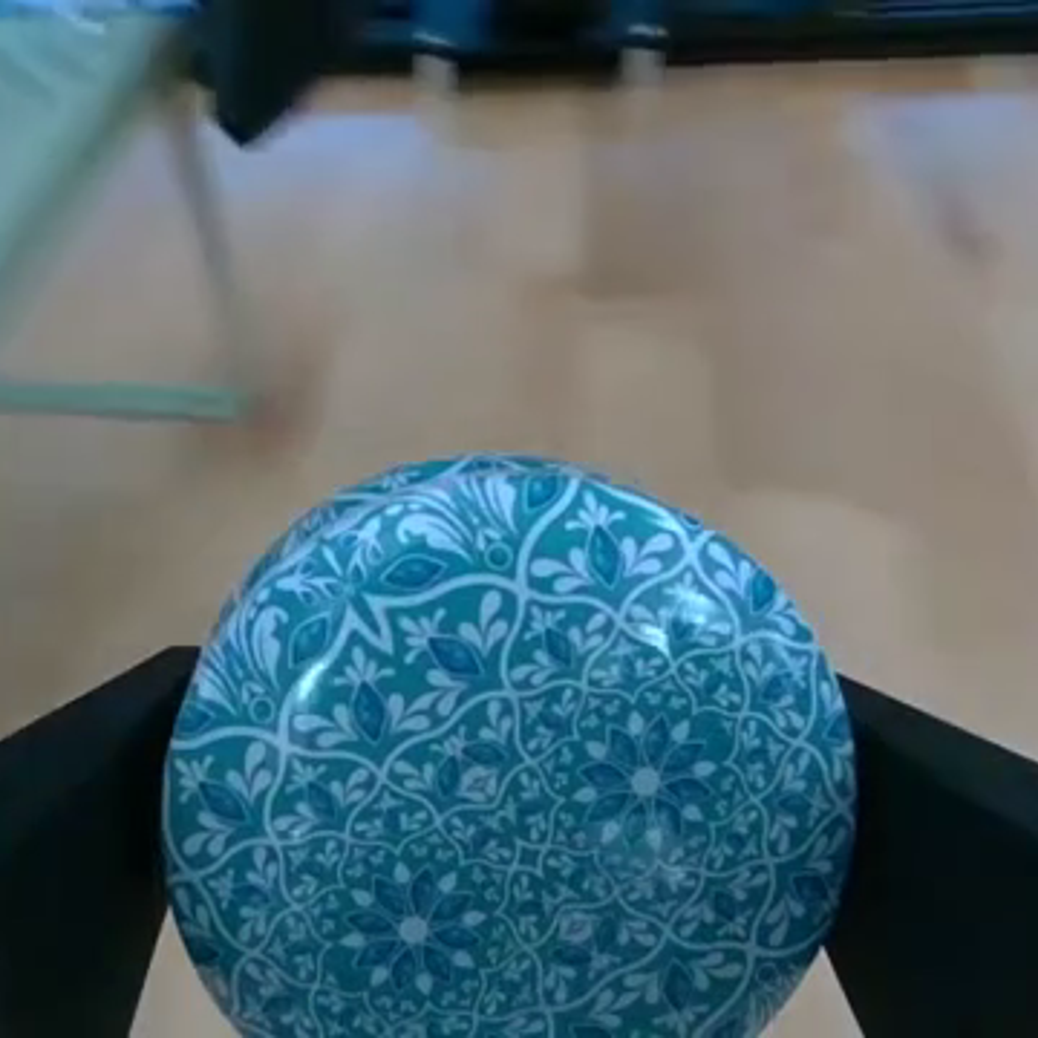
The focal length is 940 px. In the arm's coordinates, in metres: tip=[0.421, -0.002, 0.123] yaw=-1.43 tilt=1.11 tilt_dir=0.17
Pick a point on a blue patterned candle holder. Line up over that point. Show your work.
Blue patterned candle holder: pixel (511, 742)
Spot straight below the gripper: (475, 690)
Error right in the picture: about 0.002 m
Error up in the picture: about -0.021 m
Picture right, in the arm's axes = (cos(yaw), sin(yaw)) = (cos(-1.43), sin(-1.43)) = (0.140, -0.990)
Picture up, in the arm's axes = (-sin(yaw), cos(yaw)) = (0.990, 0.140)
Move = error right * picture right + error up * picture up = 0.002 * (0.140, -0.990) + (-0.021) * (0.990, 0.140) = (-0.021, -0.005) m
New position = tip + move = (0.421, -0.002) + (-0.021, -0.005) = (0.400, -0.007) m
Length of the move = sqrt((-0.021)^2 + (-0.005)^2) = 0.022 m
Lined up before the move (within 0.02 m)? 0.022 >= 0.02, so no
